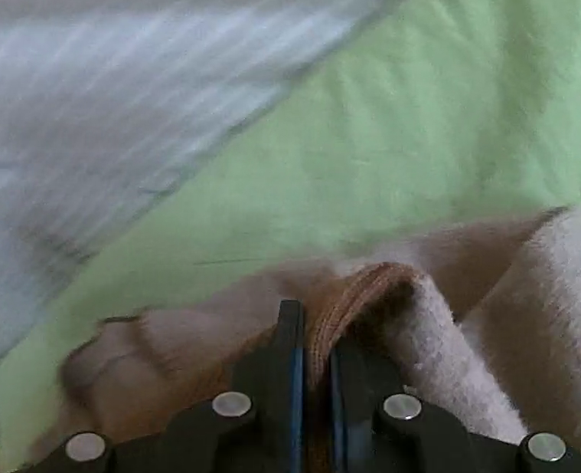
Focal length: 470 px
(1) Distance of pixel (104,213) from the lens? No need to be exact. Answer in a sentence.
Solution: The camera is separated from pixel (104,213) by 28cm.
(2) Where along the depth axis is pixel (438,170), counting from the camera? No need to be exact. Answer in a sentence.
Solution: The camera's distance to pixel (438,170) comes out to 17cm.
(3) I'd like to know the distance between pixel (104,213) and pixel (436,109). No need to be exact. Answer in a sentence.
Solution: A string stretched from pixel (104,213) to pixel (436,109) would measure 20cm.
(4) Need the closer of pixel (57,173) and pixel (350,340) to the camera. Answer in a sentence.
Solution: Between pixel (57,173) and pixel (350,340), the one closer to the camera is pixel (350,340).
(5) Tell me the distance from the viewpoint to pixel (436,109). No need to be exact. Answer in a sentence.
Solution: The depth of pixel (436,109) is 16cm.
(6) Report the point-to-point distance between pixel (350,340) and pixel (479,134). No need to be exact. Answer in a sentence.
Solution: The real-world distance between pixel (350,340) and pixel (479,134) is approximately 10cm.
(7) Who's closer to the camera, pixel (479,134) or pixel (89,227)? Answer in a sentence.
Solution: Depth-wise, of pixel (479,134) and pixel (89,227), the nearer is pixel (479,134).
